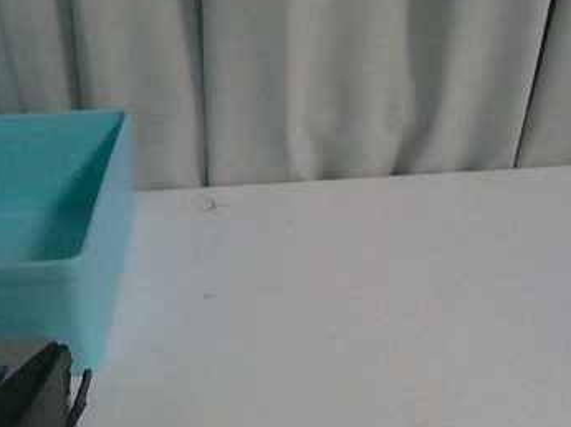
Let me know the depth of the spot at 305,295.
a. 528 millimeters
b. 332 millimeters
a.
i need the depth for the spot at 358,383
a. 1078 millimeters
b. 450 millimeters
c. 696 millimeters
b.
the depth at the spot at 53,426?
a. 139 millimeters
b. 211 millimeters
c. 320 millimeters
d. 92 millimeters
d.
In this picture, how far from the camera is the spot at 550,293?
a. 767 millimeters
b. 1610 millimeters
c. 529 millimeters
d. 1111 millimeters
c.
what's the real distance the spot at 101,81 to the spot at 189,204
a. 143 millimeters
b. 244 millimeters
c. 84 millimeters
a.
For this image, is the spot at 48,60 less than 370 millimeters away from the camera?
a. Yes
b. No
b.
How far away does the spot at 189,204 sit from the point where this was shot?
a. 1953 millimeters
b. 1123 millimeters
c. 645 millimeters
c.
Estimate the distance between the camera and the spot at 101,81.
a. 206 millimeters
b. 122 millimeters
c. 589 millimeters
d. 348 millimeters
c.
